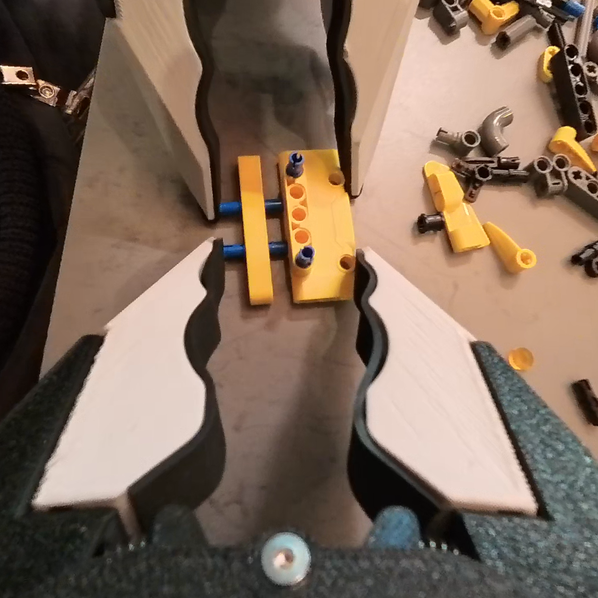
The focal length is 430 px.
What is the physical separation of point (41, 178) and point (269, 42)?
152mm

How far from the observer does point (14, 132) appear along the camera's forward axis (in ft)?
0.74

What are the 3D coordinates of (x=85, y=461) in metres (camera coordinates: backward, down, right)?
(-0.068, 0.025, -0.033)

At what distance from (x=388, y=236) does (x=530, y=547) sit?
11.9cm

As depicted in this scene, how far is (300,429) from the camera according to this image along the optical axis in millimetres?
146

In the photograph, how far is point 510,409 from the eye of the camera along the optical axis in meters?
0.08

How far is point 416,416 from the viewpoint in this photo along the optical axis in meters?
0.08

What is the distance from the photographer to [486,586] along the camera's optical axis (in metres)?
0.05

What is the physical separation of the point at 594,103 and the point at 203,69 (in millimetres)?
169

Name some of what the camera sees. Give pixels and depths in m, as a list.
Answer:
- beam (255, 235): 0.150 m
- panel (323, 235): 0.151 m

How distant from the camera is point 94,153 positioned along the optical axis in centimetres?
15.5

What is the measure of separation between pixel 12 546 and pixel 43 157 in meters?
0.24

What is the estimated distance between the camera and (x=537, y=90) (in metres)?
0.18

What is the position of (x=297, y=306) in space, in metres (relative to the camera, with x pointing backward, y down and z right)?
(-0.154, 0.002, 0.000)

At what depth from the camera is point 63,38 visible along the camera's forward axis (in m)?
0.29
